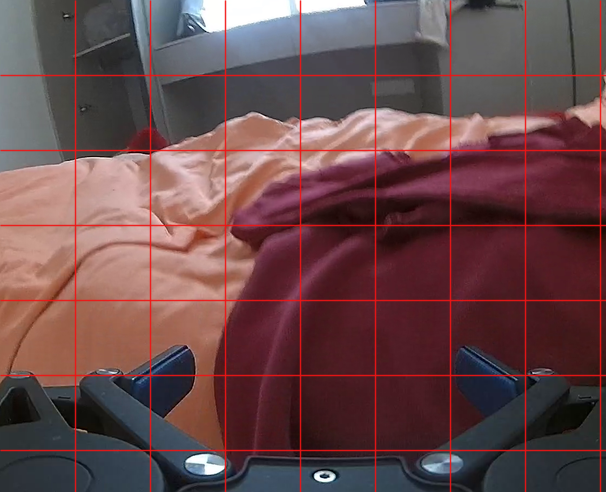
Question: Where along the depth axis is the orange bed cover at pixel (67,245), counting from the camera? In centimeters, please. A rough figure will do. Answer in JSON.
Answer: {"result_cm": 35}

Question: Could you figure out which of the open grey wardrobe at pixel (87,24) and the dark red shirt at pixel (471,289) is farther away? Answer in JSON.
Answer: {"result": "open grey wardrobe"}

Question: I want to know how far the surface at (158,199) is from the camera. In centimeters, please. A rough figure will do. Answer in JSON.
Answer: {"result_cm": 64}

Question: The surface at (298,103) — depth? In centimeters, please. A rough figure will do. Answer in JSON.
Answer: {"result_cm": 236}

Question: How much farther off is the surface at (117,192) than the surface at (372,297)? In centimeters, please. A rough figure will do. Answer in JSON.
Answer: {"result_cm": 46}

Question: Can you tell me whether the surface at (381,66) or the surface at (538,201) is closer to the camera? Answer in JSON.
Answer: {"result": "surface at (538,201)"}

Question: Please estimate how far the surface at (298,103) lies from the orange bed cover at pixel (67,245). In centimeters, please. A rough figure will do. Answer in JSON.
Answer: {"result_cm": 219}

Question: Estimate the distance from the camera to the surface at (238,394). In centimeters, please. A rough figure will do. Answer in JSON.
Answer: {"result_cm": 20}

